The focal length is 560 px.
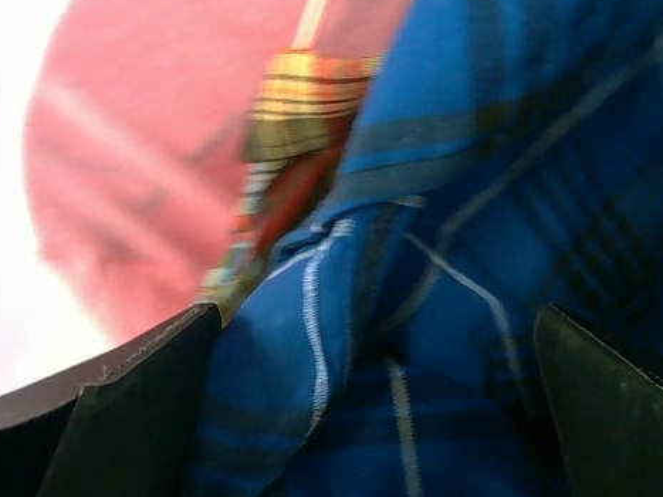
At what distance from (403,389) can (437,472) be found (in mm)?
20

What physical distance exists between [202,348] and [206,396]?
0.050 ft

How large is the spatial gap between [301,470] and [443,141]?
7.8 centimetres

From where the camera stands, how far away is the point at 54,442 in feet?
0.26

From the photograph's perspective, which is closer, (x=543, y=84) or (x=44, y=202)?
(x=543, y=84)

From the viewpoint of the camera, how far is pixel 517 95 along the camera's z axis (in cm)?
11.8

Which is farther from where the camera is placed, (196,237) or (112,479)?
(196,237)

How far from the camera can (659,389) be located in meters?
0.08

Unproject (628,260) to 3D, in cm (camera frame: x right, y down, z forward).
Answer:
(8.8, 0.4, 15.7)

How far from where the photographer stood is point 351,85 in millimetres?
188

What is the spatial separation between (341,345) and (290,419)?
1.8 cm

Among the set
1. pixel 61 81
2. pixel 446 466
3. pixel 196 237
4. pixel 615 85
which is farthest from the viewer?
pixel 196 237

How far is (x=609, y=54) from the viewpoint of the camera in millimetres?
134

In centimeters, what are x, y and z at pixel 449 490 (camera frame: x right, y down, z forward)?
(2.6, 5.3, 11.9)

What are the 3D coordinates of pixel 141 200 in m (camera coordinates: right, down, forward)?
(-0.079, -0.020, 0.240)

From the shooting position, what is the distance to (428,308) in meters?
0.14

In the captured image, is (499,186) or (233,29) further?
(233,29)

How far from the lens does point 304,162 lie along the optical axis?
7.86 inches

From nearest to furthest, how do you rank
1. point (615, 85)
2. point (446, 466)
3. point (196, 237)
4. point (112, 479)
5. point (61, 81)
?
point (112, 479) → point (446, 466) → point (615, 85) → point (61, 81) → point (196, 237)

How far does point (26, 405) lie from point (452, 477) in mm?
84

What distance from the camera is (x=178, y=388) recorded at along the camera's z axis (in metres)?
0.12

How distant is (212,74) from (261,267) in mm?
83

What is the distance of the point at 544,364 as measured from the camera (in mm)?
138
